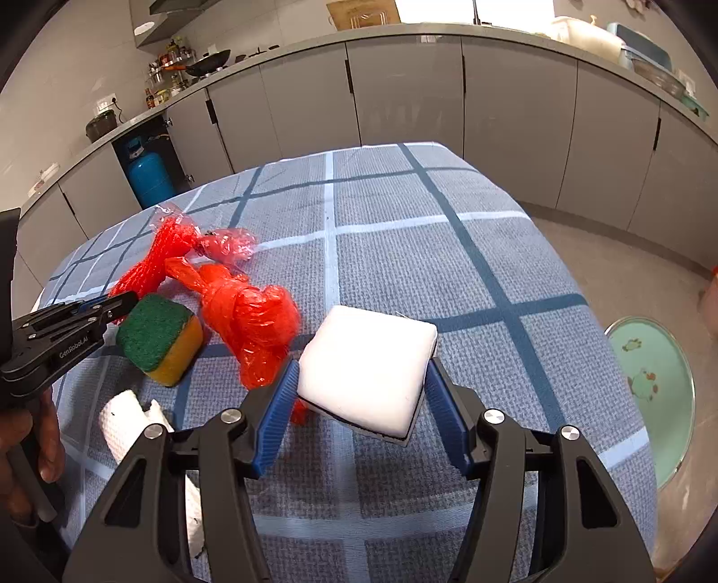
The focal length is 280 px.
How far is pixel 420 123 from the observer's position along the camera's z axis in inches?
35.24

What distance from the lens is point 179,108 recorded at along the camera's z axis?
1099 mm

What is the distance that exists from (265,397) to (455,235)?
18.1cm

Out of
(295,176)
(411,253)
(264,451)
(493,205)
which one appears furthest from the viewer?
(295,176)

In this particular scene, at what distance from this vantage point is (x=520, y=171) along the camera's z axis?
87.2 cm

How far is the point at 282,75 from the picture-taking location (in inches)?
34.49

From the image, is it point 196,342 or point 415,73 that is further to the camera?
point 415,73

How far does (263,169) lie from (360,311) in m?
0.323

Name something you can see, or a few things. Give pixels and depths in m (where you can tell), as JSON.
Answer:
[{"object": "round pale-green lid", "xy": [660, 381]}, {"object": "crumpled white paper towel", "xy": [130, 417]}, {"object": "white rectangular foam block", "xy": [368, 368], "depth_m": 0.114}]

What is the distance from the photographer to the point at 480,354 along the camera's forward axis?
5.41 inches

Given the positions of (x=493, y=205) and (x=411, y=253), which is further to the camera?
(x=493, y=205)

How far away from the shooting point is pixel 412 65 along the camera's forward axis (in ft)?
2.368

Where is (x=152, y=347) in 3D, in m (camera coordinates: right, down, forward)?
(-0.131, 0.033, 0.137)

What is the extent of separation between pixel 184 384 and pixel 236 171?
62.50 inches

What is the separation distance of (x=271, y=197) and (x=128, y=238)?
28.0 cm

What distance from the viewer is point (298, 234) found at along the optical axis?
9.23 inches

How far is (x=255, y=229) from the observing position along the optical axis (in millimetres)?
253

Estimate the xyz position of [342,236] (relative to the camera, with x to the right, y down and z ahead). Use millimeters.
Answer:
(-14, -48, 224)
